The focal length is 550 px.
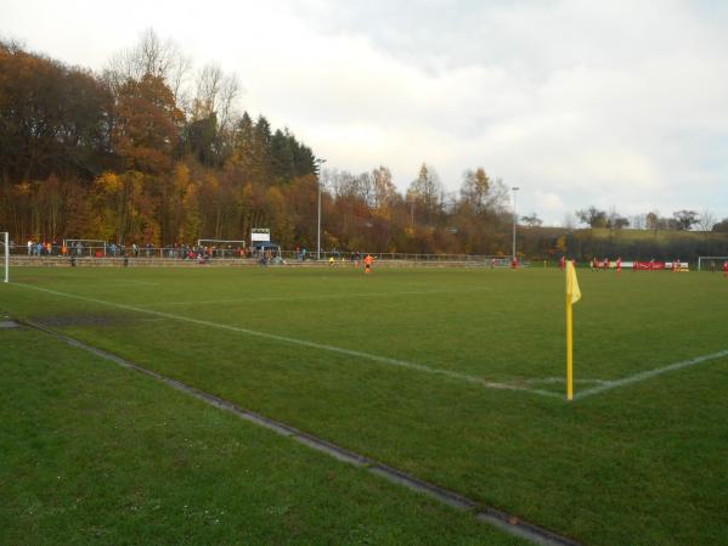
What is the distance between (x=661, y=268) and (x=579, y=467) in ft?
253

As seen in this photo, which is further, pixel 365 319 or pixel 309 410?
pixel 365 319

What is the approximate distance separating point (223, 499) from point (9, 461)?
1.96m

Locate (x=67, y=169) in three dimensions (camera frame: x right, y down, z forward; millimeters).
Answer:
(-30352, -10569, 56059)

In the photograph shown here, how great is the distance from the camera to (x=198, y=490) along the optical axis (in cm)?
388

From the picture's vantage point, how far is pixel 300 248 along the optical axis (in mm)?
69866

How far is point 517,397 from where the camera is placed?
6565 millimetres

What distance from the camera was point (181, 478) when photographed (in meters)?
4.09

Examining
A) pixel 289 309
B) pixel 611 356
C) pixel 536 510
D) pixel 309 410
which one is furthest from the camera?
pixel 289 309

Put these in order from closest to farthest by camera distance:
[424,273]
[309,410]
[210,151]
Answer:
[309,410] → [424,273] → [210,151]

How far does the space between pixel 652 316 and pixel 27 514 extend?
15313mm

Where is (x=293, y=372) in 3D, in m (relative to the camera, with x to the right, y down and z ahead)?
(-0.99, 1.40, 7.72)

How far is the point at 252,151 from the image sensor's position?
75.0 metres

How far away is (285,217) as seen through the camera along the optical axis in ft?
223

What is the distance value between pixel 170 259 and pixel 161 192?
13.2m

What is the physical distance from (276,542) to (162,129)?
62.5 m

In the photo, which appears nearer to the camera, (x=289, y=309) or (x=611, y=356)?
(x=611, y=356)

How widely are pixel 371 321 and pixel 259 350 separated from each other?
4.40 metres

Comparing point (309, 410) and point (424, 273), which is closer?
point (309, 410)

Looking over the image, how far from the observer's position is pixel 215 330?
1165 cm

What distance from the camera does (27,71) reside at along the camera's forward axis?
52.2m

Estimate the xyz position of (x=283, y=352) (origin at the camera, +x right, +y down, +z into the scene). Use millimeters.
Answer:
(-1355, 1335, 9256)

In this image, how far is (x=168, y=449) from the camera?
15.3 feet
